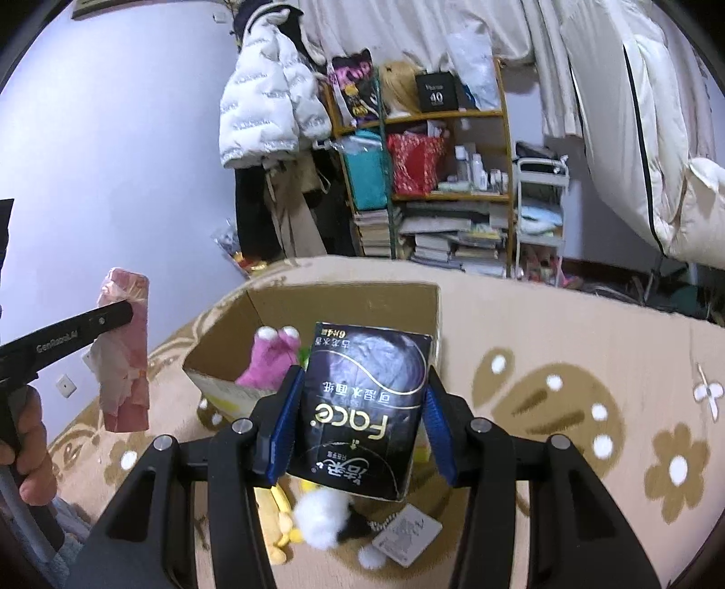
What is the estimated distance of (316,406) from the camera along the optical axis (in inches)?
3.82

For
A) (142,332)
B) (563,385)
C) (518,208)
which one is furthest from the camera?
(518,208)

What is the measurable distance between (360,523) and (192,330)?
20.17 inches

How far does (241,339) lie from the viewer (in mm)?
333

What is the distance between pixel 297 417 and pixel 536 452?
84mm

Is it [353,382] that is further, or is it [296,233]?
[296,233]

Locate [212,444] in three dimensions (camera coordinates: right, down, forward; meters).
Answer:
(-0.042, 0.040, 0.063)

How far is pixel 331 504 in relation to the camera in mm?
179

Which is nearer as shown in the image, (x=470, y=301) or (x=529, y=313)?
(x=529, y=313)

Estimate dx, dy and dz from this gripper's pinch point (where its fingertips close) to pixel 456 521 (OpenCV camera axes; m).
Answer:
(0.080, 0.153, 0.045)

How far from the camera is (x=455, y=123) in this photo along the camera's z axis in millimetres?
1030

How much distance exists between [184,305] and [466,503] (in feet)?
4.516

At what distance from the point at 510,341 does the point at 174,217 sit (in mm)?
1354

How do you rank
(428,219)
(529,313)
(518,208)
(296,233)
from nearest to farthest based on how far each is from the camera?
(529,313) < (518,208) < (428,219) < (296,233)

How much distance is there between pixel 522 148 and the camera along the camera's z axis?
745 millimetres

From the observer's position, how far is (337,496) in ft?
0.614

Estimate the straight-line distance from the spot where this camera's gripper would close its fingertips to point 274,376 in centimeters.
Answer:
17.4

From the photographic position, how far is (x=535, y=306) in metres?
0.381

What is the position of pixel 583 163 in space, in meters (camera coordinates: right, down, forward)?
(0.949, -0.586, 0.803)

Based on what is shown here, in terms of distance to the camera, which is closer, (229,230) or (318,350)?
(318,350)

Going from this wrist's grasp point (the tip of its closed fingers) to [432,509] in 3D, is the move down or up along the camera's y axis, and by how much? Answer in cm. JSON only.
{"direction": "down", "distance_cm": 14.7}

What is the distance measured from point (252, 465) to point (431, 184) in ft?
3.658

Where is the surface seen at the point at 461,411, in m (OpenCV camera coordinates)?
(0.033, 0.036, 0.083)

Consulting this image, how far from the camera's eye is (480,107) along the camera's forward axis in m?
0.748

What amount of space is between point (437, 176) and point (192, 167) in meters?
1.121

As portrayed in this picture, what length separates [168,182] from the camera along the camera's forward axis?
38.41 inches

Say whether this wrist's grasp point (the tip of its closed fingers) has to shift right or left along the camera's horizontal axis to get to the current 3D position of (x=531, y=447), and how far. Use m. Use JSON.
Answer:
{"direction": "right", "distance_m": 0.050}
